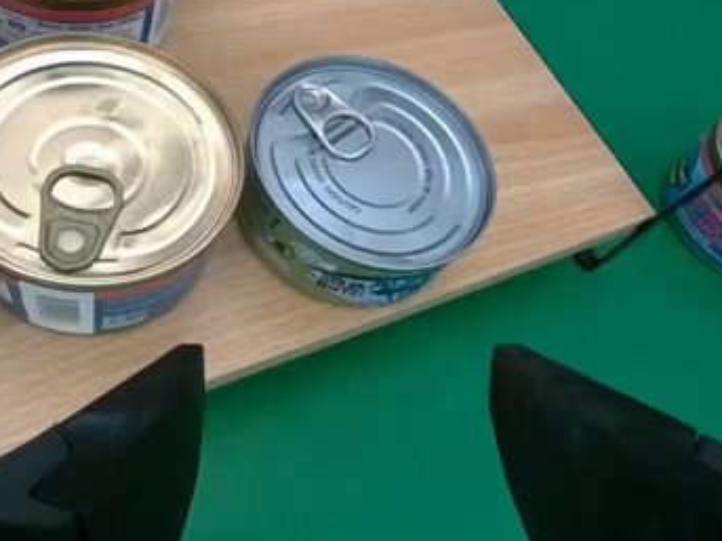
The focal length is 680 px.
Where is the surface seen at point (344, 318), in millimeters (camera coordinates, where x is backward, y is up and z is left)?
(-237, -17, 7)

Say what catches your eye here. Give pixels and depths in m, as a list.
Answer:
- silver-lidded tin (371, 177): 0.228 m
- gold-lidded tin (83, 177): 0.180 m

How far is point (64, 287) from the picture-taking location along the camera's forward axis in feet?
0.544

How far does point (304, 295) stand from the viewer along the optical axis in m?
0.234

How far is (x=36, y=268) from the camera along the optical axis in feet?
0.540

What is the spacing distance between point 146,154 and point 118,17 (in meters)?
0.062

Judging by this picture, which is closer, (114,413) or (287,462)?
(114,413)

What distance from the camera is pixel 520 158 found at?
0.992 ft

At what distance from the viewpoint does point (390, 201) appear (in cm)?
22.7

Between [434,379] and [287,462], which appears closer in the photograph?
[287,462]

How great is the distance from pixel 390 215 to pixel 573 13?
11.48 inches

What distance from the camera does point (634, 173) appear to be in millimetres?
394

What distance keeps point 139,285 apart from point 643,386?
0.244m

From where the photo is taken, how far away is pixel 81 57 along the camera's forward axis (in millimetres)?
191

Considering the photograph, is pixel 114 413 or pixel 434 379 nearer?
pixel 114 413

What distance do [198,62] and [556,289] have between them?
19.4cm

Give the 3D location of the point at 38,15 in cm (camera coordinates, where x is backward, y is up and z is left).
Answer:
(-20.5, 8.2, 10.3)

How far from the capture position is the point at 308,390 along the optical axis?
269mm
